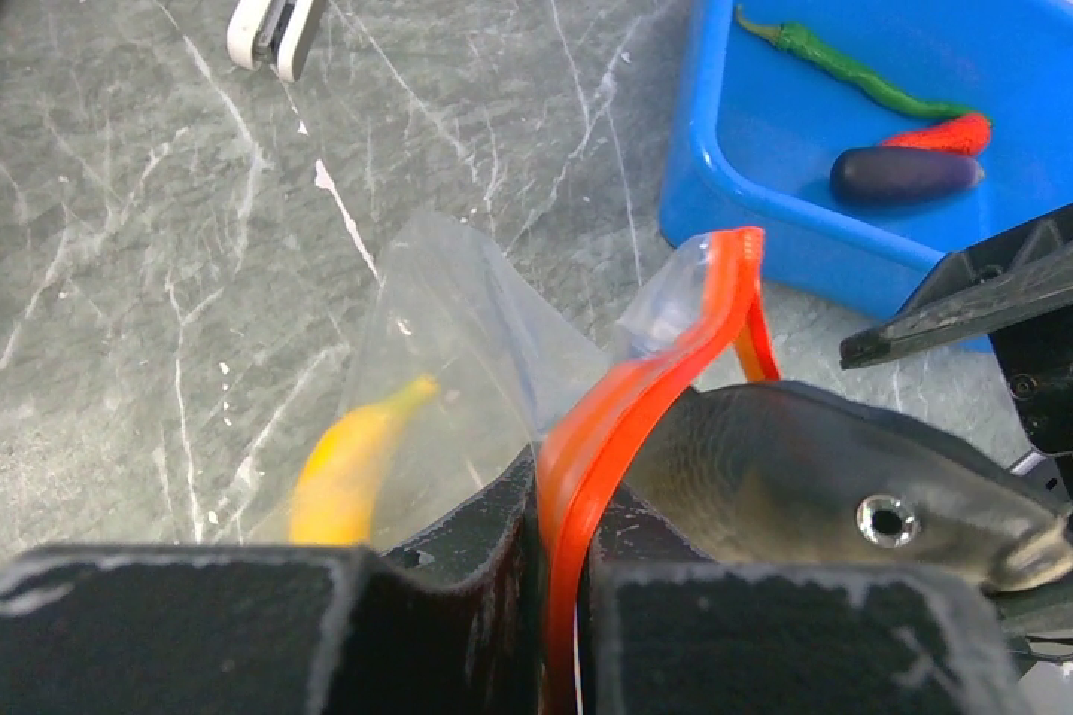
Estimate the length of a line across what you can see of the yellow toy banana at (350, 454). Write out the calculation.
True size ~ 4.1 cm
Endpoints: (320, 440), (386, 471)
Size in pixels = sqrt((386 - 320)**2 + (471 - 440)**2) = 73 px
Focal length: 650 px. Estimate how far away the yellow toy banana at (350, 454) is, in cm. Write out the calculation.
Distance from the camera = focal length * true size / size in pixels = 650 * 4.1 / 73 = 36.5 cm
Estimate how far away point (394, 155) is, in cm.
43.1
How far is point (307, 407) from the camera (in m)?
0.372
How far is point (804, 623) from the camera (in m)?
0.032
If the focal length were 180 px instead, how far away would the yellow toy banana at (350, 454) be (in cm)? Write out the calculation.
Distance from the camera = focal length * true size / size in pixels = 180 * 4.1 / 73 = 10.1 cm
